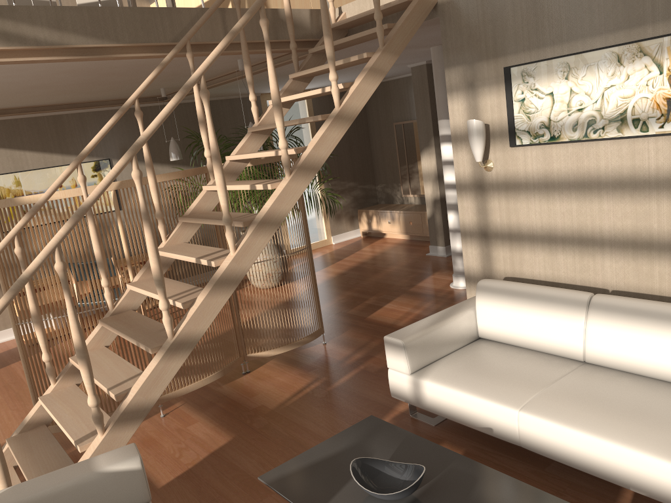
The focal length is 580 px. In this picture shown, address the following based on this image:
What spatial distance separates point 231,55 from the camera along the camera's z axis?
481 centimetres

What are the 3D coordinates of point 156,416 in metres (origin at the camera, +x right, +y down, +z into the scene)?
(-1.25, 1.15, 4.06)

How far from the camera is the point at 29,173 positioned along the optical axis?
6485mm

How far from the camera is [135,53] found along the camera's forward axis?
12.3ft

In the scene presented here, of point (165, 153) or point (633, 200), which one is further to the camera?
point (165, 153)

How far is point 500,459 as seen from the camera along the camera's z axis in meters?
3.00

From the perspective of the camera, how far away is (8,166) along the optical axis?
20.9 ft

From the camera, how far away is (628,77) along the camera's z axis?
9.91 ft

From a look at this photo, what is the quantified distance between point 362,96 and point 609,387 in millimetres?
2088

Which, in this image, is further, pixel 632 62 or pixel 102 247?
pixel 102 247

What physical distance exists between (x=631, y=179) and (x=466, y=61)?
1297mm

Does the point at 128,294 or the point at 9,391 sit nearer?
the point at 128,294

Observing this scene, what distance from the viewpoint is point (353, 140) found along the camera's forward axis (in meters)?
9.35

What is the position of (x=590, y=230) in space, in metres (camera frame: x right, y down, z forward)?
(1.49, -0.12, 3.40)

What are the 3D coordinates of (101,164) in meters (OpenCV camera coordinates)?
(-2.80, -1.04, 6.96)

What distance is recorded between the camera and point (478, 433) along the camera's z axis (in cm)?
326

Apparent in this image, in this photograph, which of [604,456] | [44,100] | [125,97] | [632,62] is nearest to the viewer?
[604,456]

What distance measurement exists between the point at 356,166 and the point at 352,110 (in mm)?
5989

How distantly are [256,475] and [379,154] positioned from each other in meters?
6.99

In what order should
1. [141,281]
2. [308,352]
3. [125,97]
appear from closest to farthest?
[141,281], [308,352], [125,97]

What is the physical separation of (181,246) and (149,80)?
1058 millimetres

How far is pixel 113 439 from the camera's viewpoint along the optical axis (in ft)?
8.96

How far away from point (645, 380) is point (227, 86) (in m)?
5.26
